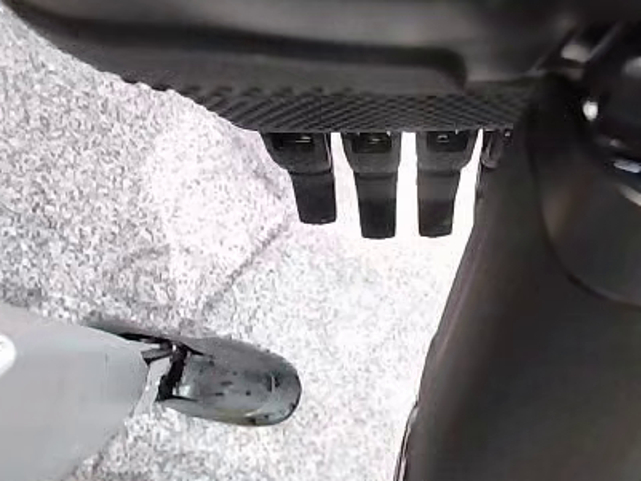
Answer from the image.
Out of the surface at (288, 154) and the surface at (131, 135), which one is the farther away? The surface at (131, 135)
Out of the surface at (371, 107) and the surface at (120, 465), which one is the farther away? The surface at (120, 465)
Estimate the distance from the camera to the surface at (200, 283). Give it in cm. 47.1 cm
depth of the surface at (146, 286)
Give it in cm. 46.2 cm
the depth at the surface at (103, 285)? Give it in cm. 45.5 cm
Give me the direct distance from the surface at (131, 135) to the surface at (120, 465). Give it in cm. 28.7 cm
